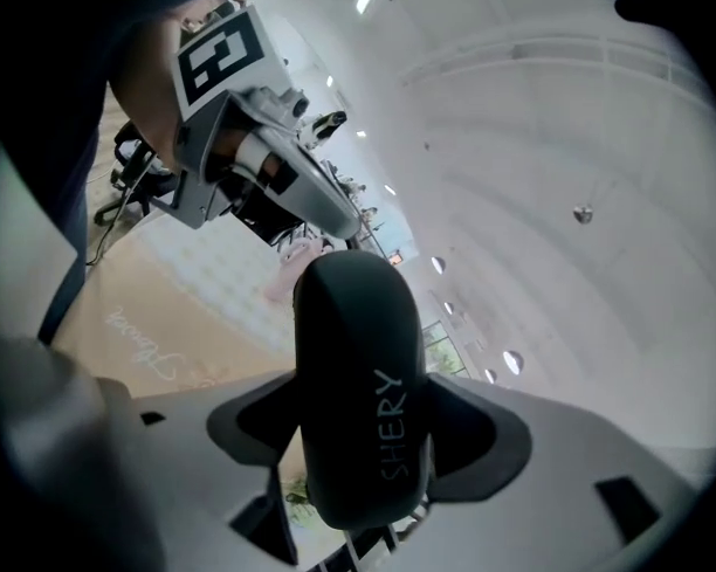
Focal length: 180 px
is point (520, 238) nearer to camera compared to point (290, 263)
Reply YES or NO.
NO
depth of point (501, 156)
Answer in feet.
From the viewpoint of this photo, point (501, 156) is 6.7 feet away.
Is point (514, 316) further back in the scene than point (267, 360)? Reply YES or NO.
YES
Okay, point (210, 289) versus point (438, 145): which one's closer to the camera?
When point (210, 289) and point (438, 145) are compared by distance to the camera, the closer is point (210, 289).
